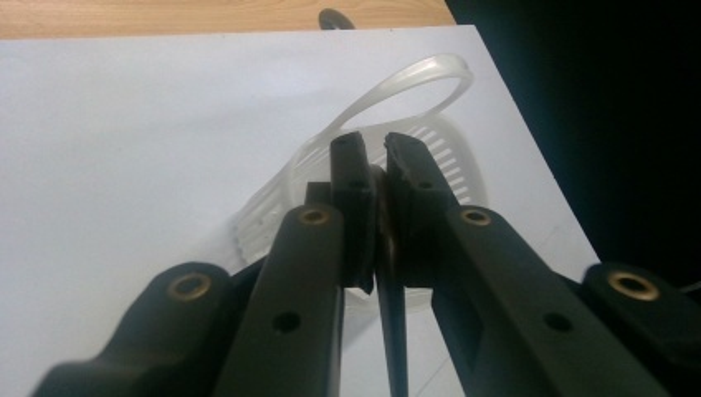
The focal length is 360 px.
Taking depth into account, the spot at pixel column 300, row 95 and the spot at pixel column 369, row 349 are 19.9 cm apart.
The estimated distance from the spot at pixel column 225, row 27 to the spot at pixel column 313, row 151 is 19.2 cm.
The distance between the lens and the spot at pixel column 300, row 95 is 28.7 cm.
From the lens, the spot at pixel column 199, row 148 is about 22.6 cm away.
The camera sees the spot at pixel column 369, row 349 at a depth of 24.9 cm.
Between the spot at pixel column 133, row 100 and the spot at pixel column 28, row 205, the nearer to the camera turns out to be the spot at pixel column 28, row 205.
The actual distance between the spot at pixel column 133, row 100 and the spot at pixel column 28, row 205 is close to 7.9 cm.
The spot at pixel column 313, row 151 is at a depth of 16.3 cm.
